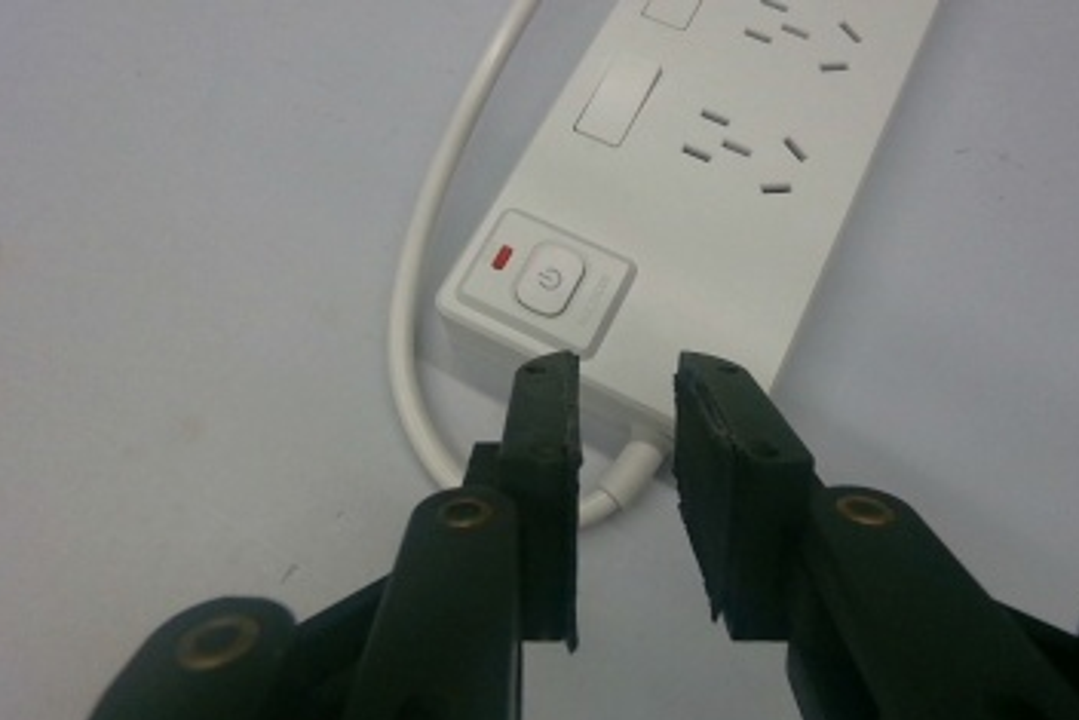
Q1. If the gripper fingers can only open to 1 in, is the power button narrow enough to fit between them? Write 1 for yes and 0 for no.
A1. 1

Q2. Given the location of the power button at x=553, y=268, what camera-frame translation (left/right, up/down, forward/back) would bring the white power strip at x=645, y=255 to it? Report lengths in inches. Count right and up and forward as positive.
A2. [-0.9, -0.1, -0.1]

